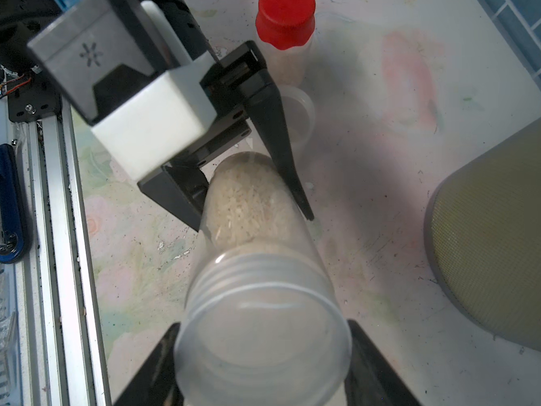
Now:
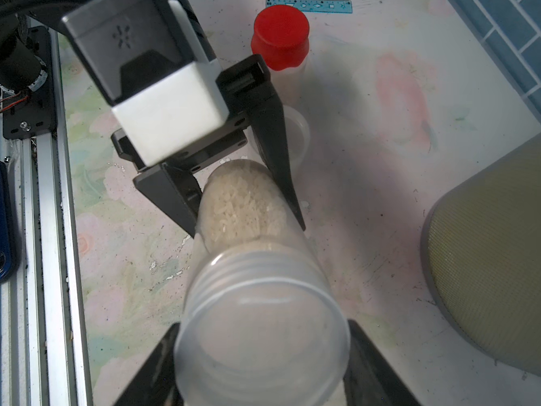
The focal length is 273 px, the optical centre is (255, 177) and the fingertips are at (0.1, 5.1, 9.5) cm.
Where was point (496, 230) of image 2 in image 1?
[500, 209]
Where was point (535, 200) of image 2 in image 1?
[539, 178]
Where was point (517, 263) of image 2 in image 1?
[520, 241]
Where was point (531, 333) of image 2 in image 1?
[530, 309]
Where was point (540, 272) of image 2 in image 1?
out of view
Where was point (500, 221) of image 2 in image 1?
[504, 200]
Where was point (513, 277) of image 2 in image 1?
[515, 255]
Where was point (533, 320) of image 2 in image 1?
[532, 296]
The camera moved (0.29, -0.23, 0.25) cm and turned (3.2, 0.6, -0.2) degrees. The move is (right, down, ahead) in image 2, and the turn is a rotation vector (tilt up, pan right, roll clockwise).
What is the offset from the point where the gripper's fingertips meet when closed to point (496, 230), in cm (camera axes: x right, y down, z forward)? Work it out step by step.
Same point in image 1: (500, 209)
Lens distortion: small
Corrected for the turn = (500, 209) rotated by (-3.2, -0.6, 0.2) degrees = (497, 225)
Shift in y = 225 - 230 = -5 px, too small to triangulate
Estimated depth: about 24.1 cm
Right of the camera: about 21.3 cm
Down from the camera: about 4.3 cm
Offset = (right, down, depth) - fingertips = (21.3, 4.3, 24.1) - (0.1, 5.1, 9.5) = (21.2, -0.8, 14.6) cm
Between the fingers? no
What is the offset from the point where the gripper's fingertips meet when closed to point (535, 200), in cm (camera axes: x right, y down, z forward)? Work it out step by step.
Same point in image 1: (539, 178)
Lens distortion: small
Corrected for the turn = (539, 178) rotated by (-3.2, -0.6, 0.2) degrees = (534, 194)
Shift in y = 194 - 200 = -6 px, too small to triangulate
Estimated depth: about 20.6 cm
Right of the camera: about 21.1 cm
Down from the camera: about 1.5 cm
Offset = (right, down, depth) - fingertips = (21.1, 1.5, 20.6) - (0.1, 5.1, 9.5) = (21.0, -3.6, 11.1) cm
Between the fingers? no
